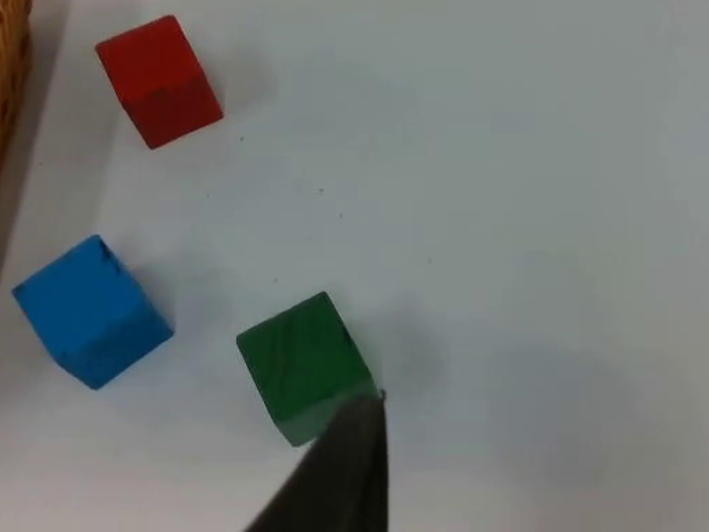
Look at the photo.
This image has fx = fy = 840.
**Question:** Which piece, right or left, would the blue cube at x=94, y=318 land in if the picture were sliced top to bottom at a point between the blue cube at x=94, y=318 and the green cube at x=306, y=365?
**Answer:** left

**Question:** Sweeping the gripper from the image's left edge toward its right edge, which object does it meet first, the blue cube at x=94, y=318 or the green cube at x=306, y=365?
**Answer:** the blue cube

